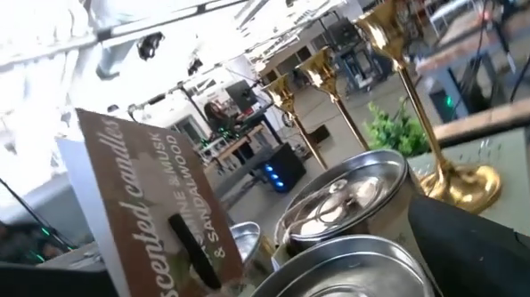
**How far is the paper tag located at (137,238) displaced sideways from the gripper fingers, in centimetres?**
About 4.6 cm left, I think.

**5 cm forward along the gripper axis — would that still leave it short of the gold candle holder located at (464,186)?**
Yes.

**Relative to the TCP, is the gold candle holder located at (464,186) off to the right?**
Yes.

**Please report the distance between the lens and the paper tag located at (137,238). Measure in centimetres.**
Roughly 7.0 cm from the viewpoint.

